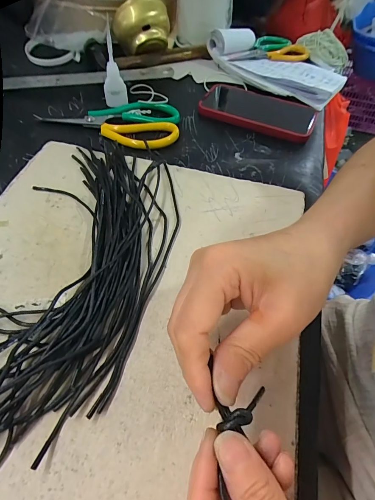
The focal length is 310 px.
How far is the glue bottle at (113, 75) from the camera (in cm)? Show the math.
Opposite edges: (106, 14), (122, 105)
True span ≈ 12.4 cm
Span in pixels = √((122 − 106)² + (105 − 14)²) = 92 px
Distance = focal length × true span / span in pixels = 310 × 12.4 / 92 = 41.8 cm
